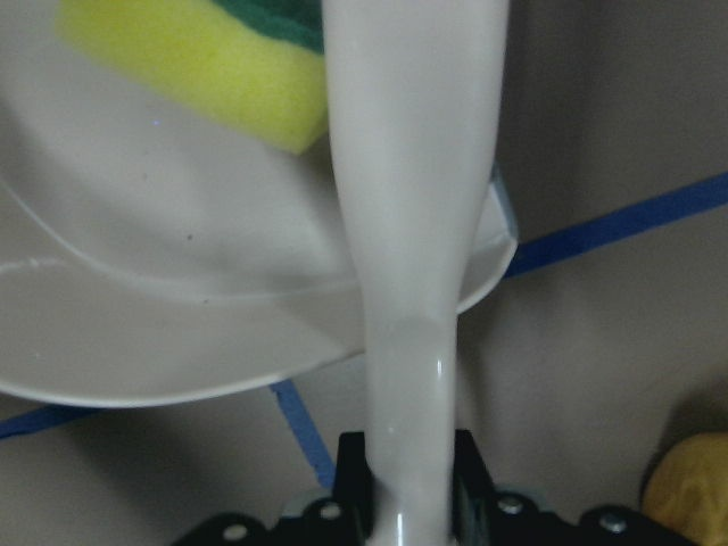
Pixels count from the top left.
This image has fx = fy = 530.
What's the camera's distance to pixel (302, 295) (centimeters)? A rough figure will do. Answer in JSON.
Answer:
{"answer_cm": 18}
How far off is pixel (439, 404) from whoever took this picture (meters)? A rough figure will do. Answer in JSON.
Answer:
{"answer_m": 0.12}
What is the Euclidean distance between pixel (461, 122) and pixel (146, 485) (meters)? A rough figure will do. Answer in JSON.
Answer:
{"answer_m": 0.21}
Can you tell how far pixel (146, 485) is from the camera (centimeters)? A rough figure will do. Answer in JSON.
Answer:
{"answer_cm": 23}
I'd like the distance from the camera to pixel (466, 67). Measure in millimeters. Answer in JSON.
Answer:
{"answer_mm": 106}
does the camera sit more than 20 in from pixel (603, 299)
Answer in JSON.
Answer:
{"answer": false}
